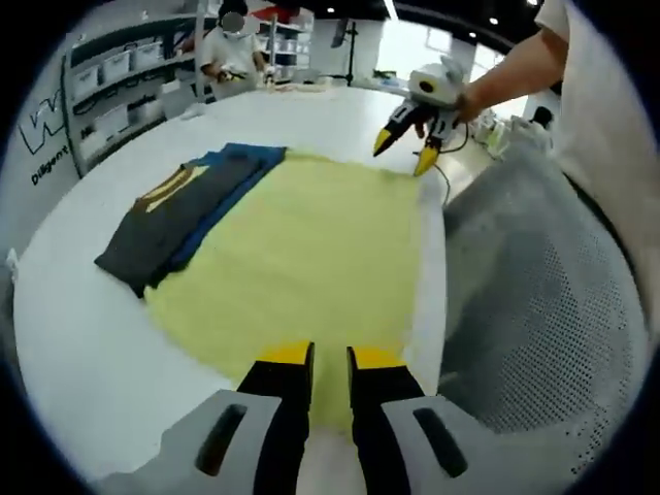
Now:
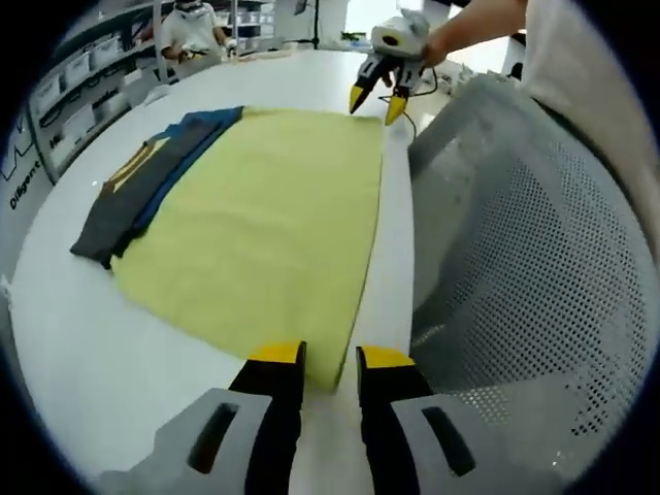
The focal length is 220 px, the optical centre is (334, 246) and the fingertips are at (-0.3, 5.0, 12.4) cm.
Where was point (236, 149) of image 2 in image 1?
[281, 195]
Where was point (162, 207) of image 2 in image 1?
[203, 245]
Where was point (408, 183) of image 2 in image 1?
[443, 248]
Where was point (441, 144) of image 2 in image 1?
[476, 210]
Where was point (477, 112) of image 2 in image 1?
[513, 183]
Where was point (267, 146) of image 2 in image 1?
[311, 197]
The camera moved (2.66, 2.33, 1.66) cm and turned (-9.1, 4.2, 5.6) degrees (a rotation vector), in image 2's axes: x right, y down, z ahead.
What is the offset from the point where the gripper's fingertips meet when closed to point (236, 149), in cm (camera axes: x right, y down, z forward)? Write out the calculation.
Match in image 1: (281, 195)
Lens distortion: too large to triangulate
Depth by eye ≈ 24.7 cm
Right of the camera ≈ -12.8 cm
Down from the camera ≈ -12.8 cm
From the fingertips = (right, down, depth) − fingertips = (-12.8, -12.8, 24.7) − (-0.3, 5.0, 12.4) = (-12.5, -17.8, 12.3) cm
Between the fingers? no
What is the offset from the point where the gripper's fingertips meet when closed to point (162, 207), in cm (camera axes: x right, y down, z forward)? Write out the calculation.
Match in image 1: (203, 245)
Lens distortion: too large to triangulate
Depth by eye ≈ 18.4 cm
Right of the camera ≈ -18.9 cm
Down from the camera ≈ -4.3 cm
From the fingertips = (right, down, depth) − fingertips = (-18.9, -4.3, 18.4) − (-0.3, 5.0, 12.4) = (-18.6, -9.3, 6.0) cm
Between the fingers? no
